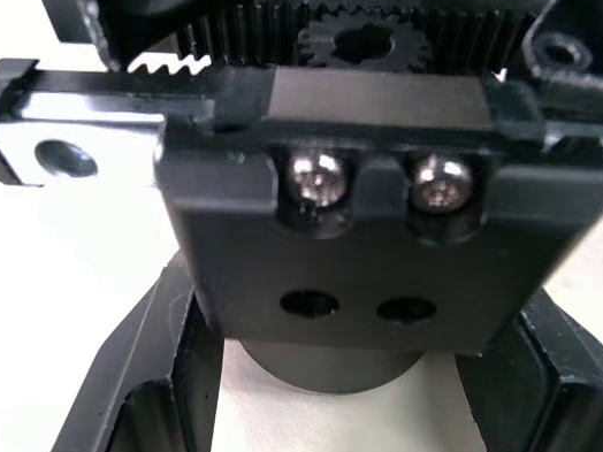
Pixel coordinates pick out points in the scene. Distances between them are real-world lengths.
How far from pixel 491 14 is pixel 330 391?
7.2 cm

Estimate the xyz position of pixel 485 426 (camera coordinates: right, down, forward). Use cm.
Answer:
(3.1, 3.3, 7.6)

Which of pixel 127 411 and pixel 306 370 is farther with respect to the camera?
pixel 306 370

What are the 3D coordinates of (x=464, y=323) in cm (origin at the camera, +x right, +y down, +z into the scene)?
(2.1, 1.3, 5.9)

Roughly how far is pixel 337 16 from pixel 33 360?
8.8 centimetres

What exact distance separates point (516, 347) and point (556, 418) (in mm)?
10

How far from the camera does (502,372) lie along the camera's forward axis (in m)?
0.07

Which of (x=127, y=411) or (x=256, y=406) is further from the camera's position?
(x=256, y=406)

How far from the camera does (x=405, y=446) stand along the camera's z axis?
87mm

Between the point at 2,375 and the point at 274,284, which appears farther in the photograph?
the point at 2,375

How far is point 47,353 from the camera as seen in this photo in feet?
0.31

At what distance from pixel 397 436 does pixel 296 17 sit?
0.08 meters

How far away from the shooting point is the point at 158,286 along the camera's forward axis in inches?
2.78

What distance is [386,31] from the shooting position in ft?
0.20

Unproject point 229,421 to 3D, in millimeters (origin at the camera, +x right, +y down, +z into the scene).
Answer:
(-14, 39, 91)

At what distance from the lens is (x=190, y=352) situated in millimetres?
64

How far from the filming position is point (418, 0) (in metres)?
0.06

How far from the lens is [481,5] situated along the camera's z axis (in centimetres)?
6.3

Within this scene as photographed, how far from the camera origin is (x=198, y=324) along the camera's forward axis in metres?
0.07

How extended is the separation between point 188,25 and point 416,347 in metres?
0.06

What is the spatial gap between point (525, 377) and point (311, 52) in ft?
0.18
